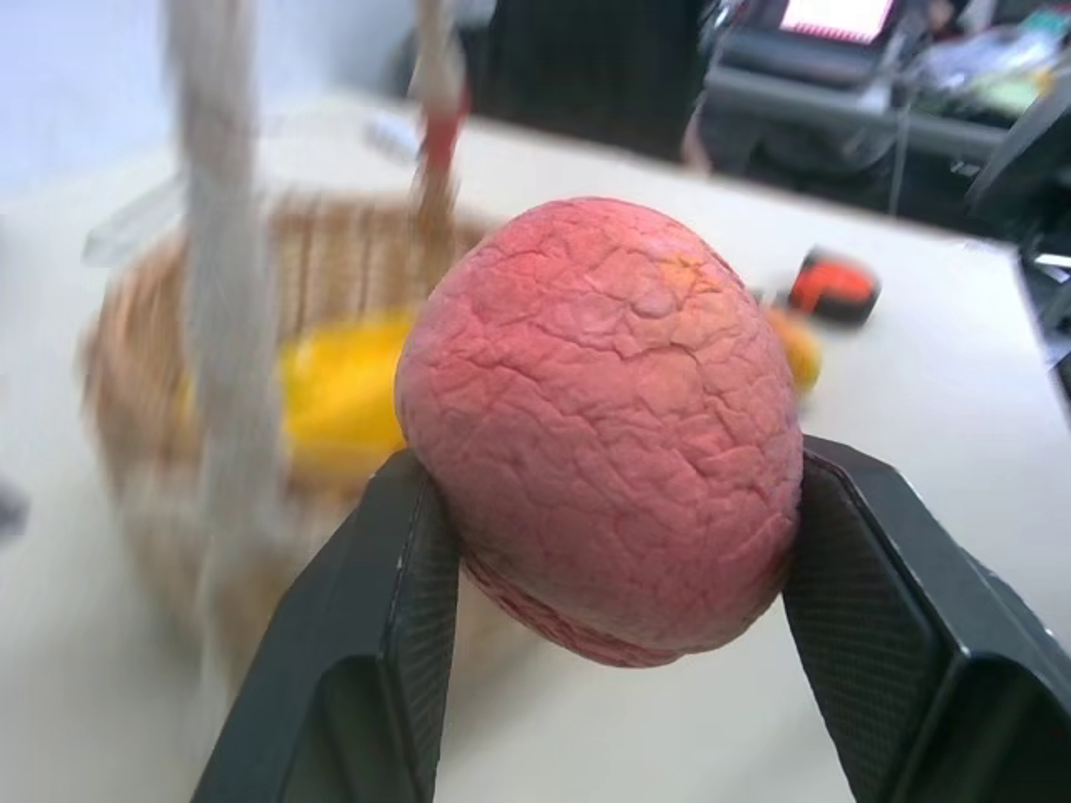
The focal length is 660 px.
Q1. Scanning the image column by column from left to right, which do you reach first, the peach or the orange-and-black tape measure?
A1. the peach

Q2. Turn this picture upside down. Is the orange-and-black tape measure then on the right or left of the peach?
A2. left

